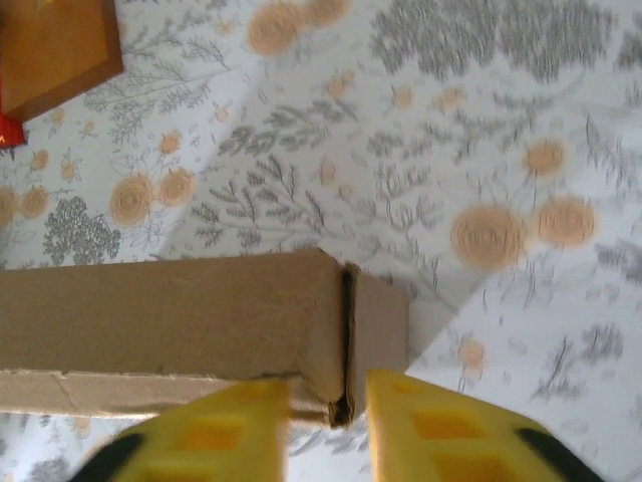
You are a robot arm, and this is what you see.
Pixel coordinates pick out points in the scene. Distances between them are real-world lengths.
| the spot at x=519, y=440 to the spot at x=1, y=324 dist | 16 cm |
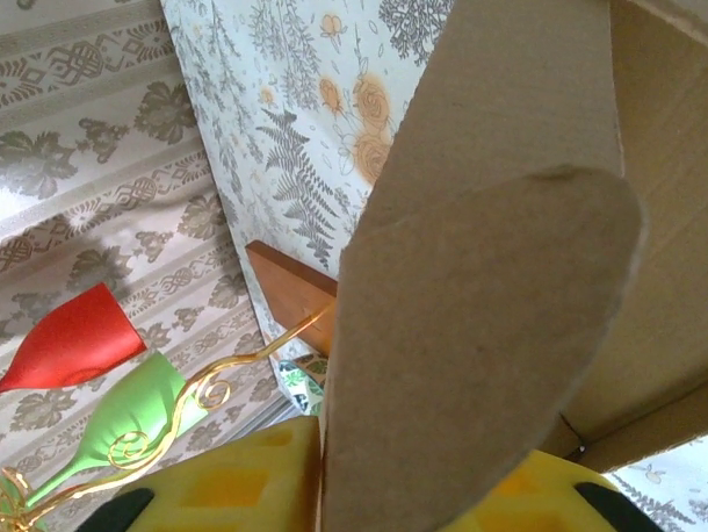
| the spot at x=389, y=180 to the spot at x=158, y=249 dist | 54 cm |
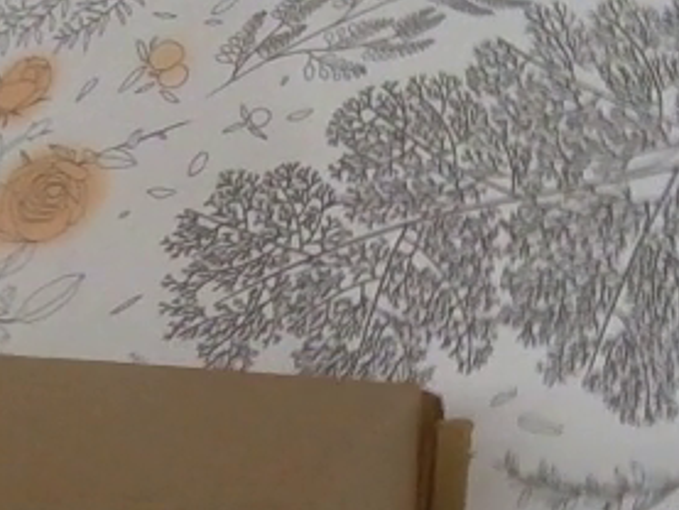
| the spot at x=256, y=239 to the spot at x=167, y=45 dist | 7 cm |
